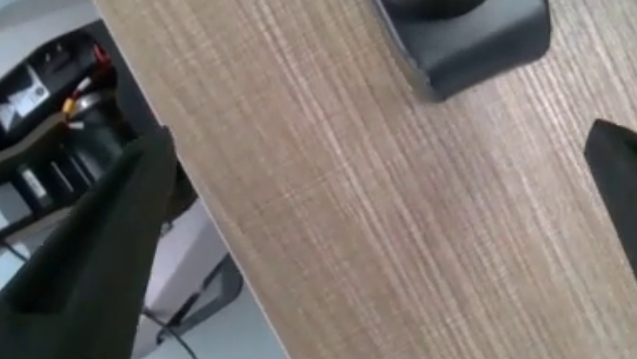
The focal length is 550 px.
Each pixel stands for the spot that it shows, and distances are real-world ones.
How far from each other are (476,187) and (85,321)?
0.183 meters

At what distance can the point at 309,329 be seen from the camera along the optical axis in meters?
0.253

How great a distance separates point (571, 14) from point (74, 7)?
2.628 feet

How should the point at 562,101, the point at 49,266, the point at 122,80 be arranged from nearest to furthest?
the point at 49,266 < the point at 562,101 < the point at 122,80

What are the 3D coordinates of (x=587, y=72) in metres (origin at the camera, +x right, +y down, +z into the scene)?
(0.110, -0.044, 0.218)

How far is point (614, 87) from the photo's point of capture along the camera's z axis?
0.217m

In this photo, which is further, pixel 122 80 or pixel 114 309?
pixel 122 80

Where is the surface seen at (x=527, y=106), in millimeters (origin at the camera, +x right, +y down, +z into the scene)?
(87, -31, 223)

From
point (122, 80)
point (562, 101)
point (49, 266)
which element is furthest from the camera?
point (122, 80)

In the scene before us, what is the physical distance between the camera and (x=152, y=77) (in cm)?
24.5

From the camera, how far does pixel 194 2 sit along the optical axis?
237 mm

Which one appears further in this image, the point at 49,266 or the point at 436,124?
the point at 436,124

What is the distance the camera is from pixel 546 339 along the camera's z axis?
9.33 inches

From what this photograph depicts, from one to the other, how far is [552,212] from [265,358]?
0.989 meters

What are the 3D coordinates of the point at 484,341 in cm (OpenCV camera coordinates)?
(7.4, 7.2, 24.2)

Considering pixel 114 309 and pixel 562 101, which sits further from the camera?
pixel 562 101

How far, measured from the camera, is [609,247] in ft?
0.742

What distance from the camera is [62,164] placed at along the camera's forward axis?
0.880 meters

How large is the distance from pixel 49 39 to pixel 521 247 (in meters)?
0.829

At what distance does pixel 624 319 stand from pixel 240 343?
97.7 cm

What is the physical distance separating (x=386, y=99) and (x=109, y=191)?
0.151m

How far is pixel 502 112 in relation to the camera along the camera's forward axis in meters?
0.225

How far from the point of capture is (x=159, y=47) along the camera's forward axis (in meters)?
0.242
